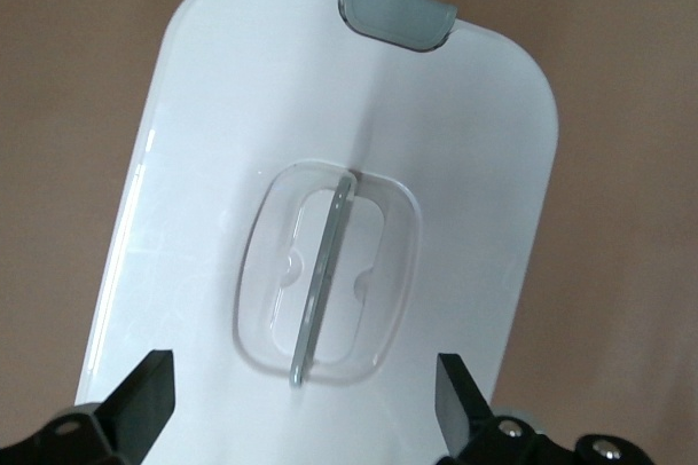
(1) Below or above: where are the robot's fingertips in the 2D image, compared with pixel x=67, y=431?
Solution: Above.
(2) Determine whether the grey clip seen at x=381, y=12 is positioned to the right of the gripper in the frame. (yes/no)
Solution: Yes.
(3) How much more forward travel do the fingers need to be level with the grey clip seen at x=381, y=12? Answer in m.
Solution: 0.099
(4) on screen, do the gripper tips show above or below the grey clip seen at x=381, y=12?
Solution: Below.
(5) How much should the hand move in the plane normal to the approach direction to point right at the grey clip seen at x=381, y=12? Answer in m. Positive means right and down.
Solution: [0.036, -0.157]
